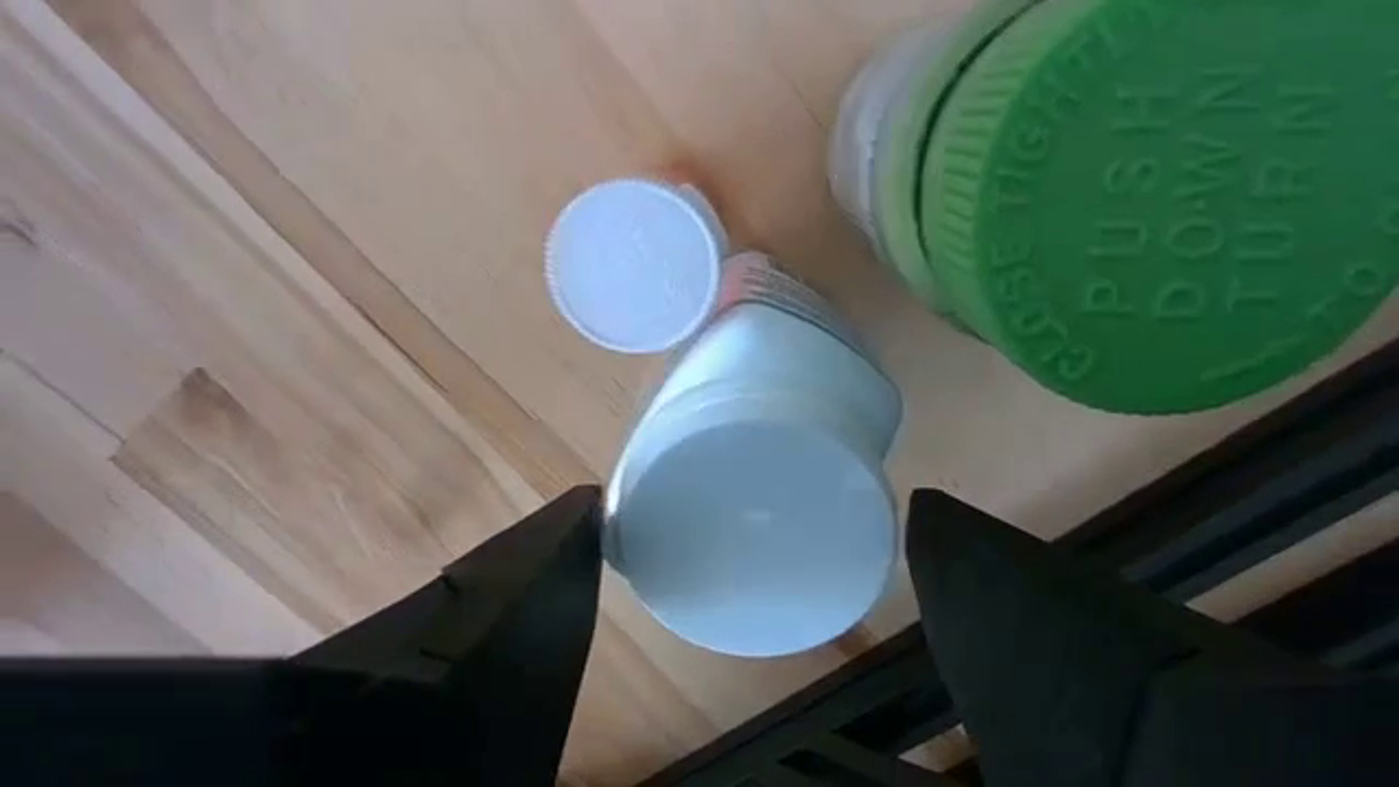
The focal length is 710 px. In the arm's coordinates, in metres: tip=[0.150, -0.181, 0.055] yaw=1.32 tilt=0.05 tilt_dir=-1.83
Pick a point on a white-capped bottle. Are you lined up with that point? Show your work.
White-capped bottle: pixel (755, 514)
Spot straight below the gripper: (769, 523)
Offset right in the picture ~ -0.001 m
Offset up in the picture ~ 0.006 m
Picture right, in the arm's axes = (cos(yaw), sin(yaw)) = (cos(1.32), sin(1.32)) = (0.248, 0.969)
Picture up, in the arm's axes = (-sin(yaw), cos(yaw)) = (-0.969, 0.248)
Move = offset right * picture right + offset up * picture up = -0.001 * (0.248, 0.969) + 0.006 * (-0.969, 0.248) = (-0.006, 0.001) m
Target = tip + move = (0.150, -0.181) + (-0.006, 0.001) = (0.144, -0.180) m
Distance to move = sqrt((-0.006)**2 + 0.001**2) = 0.006 m
Lined up (within 0.02 m)? 0.006 < 0.02, so yes
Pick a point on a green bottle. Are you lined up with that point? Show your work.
Green bottle: pixel (1137, 184)
Spot straight below the gripper: (769, 523)
Offset right in the picture ~ 0.034 m
Offset up in the picture ~ 0.051 m
Picture right, in the arm's axes = (cos(yaw), sin(yaw)) = (cos(1.32), sin(1.32)) = (0.248, 0.969)
Picture up, in the arm's axes = (-sin(yaw), cos(yaw)) = (-0.969, 0.248)
Move = offset right * picture right + offset up * picture up = 0.034 * (0.248, 0.969) + 0.051 * (-0.969, 0.248) = (-0.041, 0.046) m
Target = tip + move = (0.150, -0.181) + (-0.041, 0.046) = (0.109, -0.135) m
Distance to move = sqrt((-0.041)**2 + 0.046**2) = 0.062 m
Lined up (within 0.02 m)? 0.062 >= 0.02, so no
